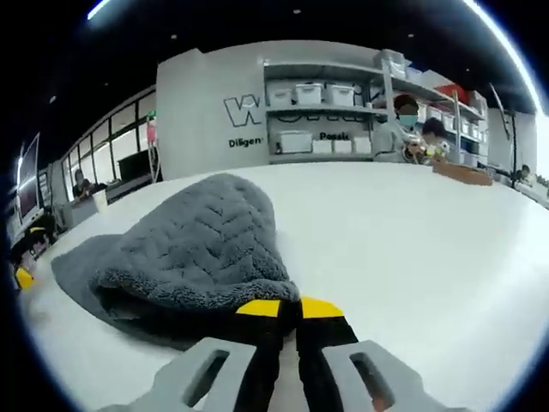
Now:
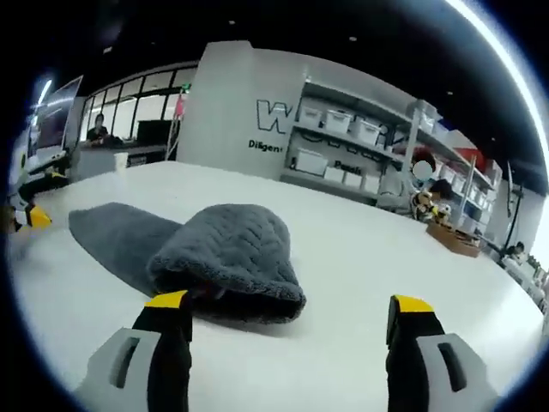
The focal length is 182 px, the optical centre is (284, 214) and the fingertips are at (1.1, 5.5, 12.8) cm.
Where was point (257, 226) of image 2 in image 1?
[218, 198]
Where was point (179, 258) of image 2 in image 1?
[106, 269]
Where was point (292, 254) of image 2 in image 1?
[277, 226]
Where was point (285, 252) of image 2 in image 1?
[263, 228]
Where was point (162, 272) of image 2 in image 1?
[101, 291]
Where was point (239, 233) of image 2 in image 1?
[195, 214]
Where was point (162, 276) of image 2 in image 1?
[104, 297]
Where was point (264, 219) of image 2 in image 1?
[228, 186]
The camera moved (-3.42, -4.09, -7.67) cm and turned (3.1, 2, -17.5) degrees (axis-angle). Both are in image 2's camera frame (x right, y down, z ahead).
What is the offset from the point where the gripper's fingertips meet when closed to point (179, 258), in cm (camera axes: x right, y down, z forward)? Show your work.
In image 1: (106, 269)
Lens distortion: too large to triangulate
Depth by eye ~ 14.6 cm
Right of the camera ~ -9.8 cm
Down from the camera ~ 4.1 cm
Offset = (right, down, depth) - fingertips = (-9.8, 4.1, 14.6) - (1.1, 5.5, 12.8) = (-10.9, -1.4, 1.8) cm
Would closing now pinch that exact spot? no
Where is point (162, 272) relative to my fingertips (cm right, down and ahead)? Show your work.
In image 1: (101, 291)
Lens distortion: too large to triangulate
Depth by eye ~ 14.4 cm
Right of the camera ~ -12.0 cm
Down from the camera ~ 5.8 cm
Offset = (right, down, depth) - fingertips = (-12.0, 5.8, 14.4) - (1.1, 5.5, 12.8) = (-13.1, 0.3, 1.6) cm
Would closing now pinch that exact spot? no
